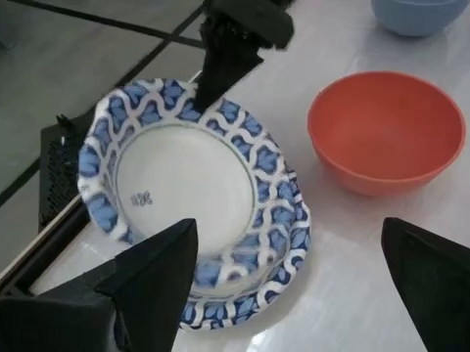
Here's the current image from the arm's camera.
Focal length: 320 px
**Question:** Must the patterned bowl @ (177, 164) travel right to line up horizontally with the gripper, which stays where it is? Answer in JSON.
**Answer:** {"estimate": true}

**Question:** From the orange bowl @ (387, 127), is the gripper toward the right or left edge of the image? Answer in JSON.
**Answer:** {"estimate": "left"}

